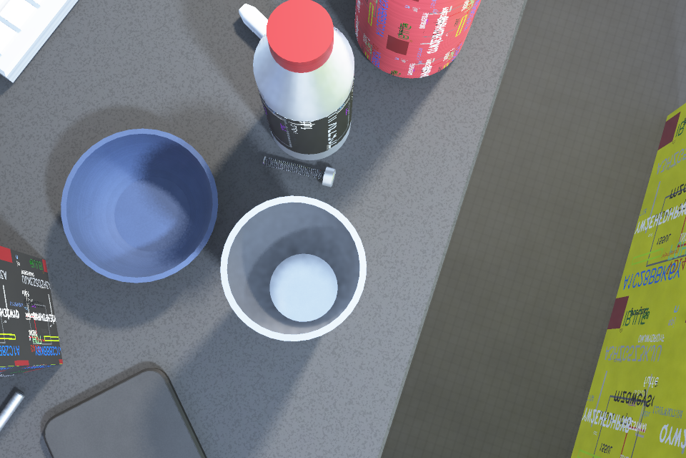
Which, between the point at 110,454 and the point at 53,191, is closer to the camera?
the point at 110,454

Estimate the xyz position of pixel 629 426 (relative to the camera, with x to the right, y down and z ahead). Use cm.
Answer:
(36.0, 24.8, 97.6)

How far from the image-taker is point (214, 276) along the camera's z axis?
1.520 feet

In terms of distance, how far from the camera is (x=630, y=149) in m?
1.223

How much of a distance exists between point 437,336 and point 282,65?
34.34 inches

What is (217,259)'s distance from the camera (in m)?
0.465

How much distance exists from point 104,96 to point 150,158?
0.182ft

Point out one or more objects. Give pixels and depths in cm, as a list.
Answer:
- bottle [305, 80]: 36.3 cm
- bowl [139, 205]: 46.6 cm

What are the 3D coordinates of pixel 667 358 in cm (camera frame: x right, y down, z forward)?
(38.9, 15.5, 93.2)

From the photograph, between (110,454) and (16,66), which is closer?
(110,454)

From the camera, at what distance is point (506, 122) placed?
122.8 cm

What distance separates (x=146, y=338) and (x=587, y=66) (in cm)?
99.1

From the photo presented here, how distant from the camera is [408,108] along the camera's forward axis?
0.481m

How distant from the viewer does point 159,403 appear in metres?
0.443

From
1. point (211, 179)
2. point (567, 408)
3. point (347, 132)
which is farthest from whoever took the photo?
point (567, 408)

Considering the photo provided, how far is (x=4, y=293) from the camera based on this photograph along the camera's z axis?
0.393 meters

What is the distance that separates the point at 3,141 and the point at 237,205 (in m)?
0.149

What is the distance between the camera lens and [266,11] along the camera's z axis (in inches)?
19.28
